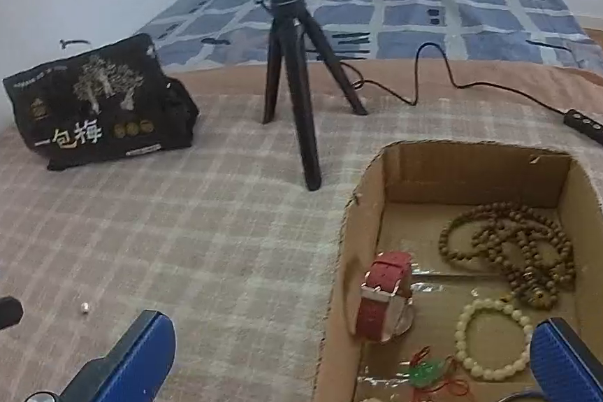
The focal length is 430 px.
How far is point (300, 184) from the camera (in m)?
0.414
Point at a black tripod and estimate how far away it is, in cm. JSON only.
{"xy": [293, 20], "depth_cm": 36.7}
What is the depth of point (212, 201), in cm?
40.6
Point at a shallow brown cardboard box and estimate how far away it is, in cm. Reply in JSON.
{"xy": [413, 187], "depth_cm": 36.2}
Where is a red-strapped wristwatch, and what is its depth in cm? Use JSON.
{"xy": [386, 314], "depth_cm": 24.6}
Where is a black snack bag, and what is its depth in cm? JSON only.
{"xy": [106, 103], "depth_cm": 43.5}
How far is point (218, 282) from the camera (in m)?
0.334
